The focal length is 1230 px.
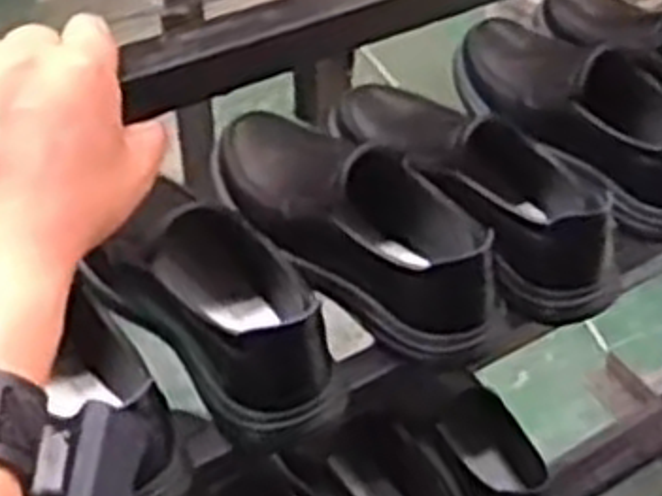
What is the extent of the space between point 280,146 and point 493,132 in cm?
16.5

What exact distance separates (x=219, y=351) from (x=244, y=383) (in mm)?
25

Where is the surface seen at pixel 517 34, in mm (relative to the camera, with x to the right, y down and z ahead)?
(165, -189, 1072)

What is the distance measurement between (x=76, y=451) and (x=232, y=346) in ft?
0.857

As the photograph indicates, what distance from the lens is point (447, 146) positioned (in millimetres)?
897

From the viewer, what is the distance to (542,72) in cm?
99.3

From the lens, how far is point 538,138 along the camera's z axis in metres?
0.922

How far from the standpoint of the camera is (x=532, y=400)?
174.6 centimetres

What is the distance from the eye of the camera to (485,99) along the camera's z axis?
3.301 feet

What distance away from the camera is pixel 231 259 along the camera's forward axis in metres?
0.881

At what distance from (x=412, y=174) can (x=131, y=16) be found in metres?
1.780

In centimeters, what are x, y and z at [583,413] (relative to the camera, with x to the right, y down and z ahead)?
(34.7, 22.8, 167.3)

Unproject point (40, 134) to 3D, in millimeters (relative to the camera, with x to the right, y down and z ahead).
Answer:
(-118, -47, 526)

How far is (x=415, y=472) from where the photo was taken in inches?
43.58

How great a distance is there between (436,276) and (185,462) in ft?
0.661

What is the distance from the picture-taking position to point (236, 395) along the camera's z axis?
0.774 m

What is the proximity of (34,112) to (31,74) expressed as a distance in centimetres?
1.7

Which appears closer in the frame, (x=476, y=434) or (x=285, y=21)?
(x=285, y=21)

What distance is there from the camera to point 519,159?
90.8cm
